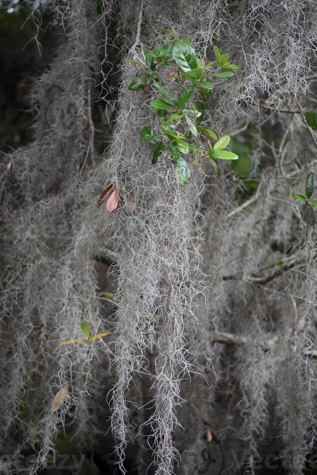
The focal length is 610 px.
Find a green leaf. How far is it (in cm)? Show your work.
Position in the image: (184, 56)
Opposite edges: (176, 42), (191, 70)
Size in the image = √((191 - 176)² + (70 - 42)²) = 32 px
True size ≈ 5.2 cm
Distance from the camera = focal length · true size / size in the image = 610 · 5.2 / 32 = 99.1 cm
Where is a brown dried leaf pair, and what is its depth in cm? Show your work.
Position in the image: (59, 398)
Opposite edges: (52, 412), (67, 384)
Size in the image = √((67 - 52)² + (412 - 384)²) = 32 px
True size ≈ 6.9 cm
Distance from the camera = focal length · true size / size in the image = 610 · 6.9 / 32 = 131.5 cm
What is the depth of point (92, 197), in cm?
146.4
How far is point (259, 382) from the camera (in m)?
1.652
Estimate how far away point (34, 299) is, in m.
1.475
